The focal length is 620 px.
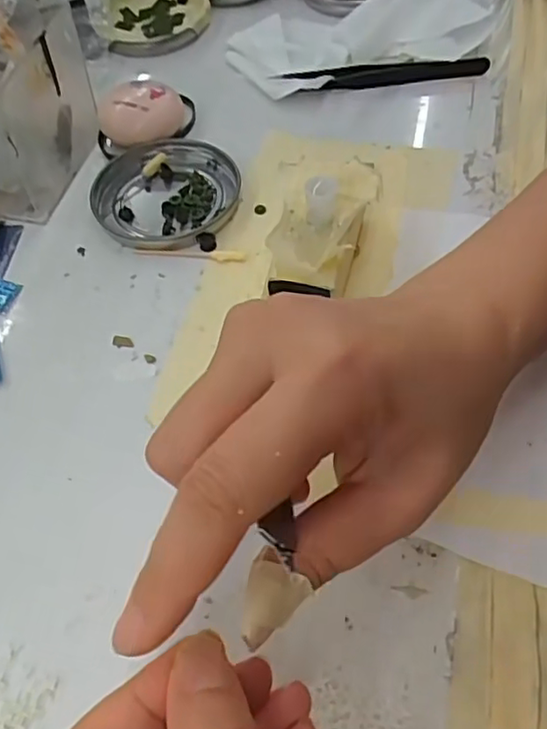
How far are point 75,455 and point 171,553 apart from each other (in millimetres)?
136

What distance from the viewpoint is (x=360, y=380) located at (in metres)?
0.146

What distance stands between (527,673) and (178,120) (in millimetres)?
331

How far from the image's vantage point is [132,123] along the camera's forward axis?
365 mm

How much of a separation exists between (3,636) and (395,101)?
1.209 ft

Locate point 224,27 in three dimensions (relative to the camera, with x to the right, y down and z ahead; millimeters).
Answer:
(-34, -225, 443)

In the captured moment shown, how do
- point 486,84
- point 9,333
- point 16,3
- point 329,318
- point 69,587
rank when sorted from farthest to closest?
1. point 486,84
2. point 16,3
3. point 9,333
4. point 69,587
5. point 329,318

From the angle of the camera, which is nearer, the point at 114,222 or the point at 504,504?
the point at 504,504

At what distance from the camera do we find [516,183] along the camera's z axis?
33.9 centimetres

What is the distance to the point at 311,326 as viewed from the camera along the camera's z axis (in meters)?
0.156

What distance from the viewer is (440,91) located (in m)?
0.401

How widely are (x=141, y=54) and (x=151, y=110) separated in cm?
9.8

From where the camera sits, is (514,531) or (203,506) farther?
(514,531)

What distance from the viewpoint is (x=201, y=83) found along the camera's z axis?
1.363 feet

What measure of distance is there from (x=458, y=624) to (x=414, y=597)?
0.056 ft

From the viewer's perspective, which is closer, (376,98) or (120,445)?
(120,445)

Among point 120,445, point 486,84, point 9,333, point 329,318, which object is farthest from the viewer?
point 486,84

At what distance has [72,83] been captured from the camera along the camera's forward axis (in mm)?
362

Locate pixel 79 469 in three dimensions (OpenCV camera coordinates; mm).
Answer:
(-81, 44, 255)

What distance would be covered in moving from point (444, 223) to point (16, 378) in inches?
8.86

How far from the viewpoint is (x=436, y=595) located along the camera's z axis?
0.719 feet

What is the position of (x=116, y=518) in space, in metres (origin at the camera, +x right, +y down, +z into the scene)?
(-0.062, 0.061, 0.240)

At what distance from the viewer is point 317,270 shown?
26.7 cm
